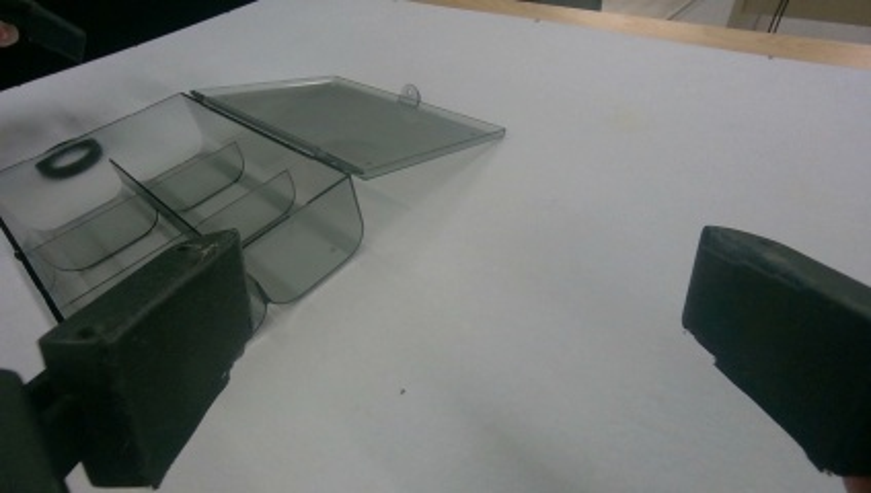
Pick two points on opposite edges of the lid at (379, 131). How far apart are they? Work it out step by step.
True size ≈ 16.0 cm
Endpoints: (220, 112), (479, 143)
Size in pixels = √((479 - 220)² + (143 - 112)²) = 261 px
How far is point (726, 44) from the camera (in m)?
0.381
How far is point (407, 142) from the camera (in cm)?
30.1
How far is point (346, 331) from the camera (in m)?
0.196
